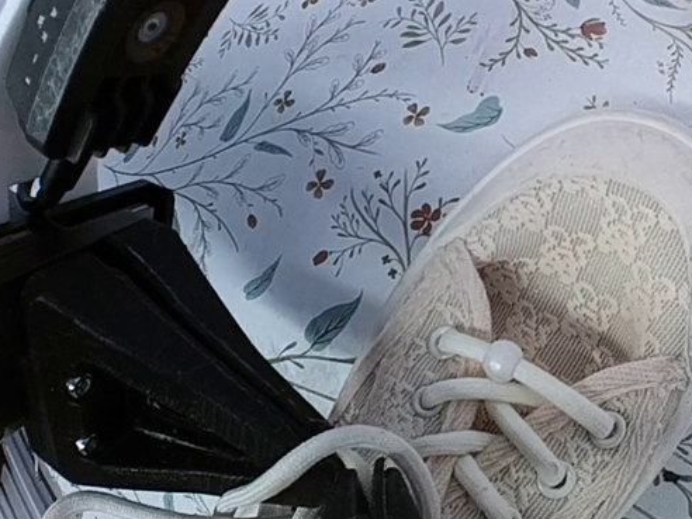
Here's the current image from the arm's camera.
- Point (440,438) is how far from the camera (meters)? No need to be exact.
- 0.10 meters
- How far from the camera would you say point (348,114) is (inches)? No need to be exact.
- 9 inches
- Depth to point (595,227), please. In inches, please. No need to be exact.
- 4 inches
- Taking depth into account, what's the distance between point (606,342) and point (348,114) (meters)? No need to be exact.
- 0.16 meters
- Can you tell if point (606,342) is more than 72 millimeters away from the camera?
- yes
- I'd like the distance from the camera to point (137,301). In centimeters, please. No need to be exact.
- 10 centimeters
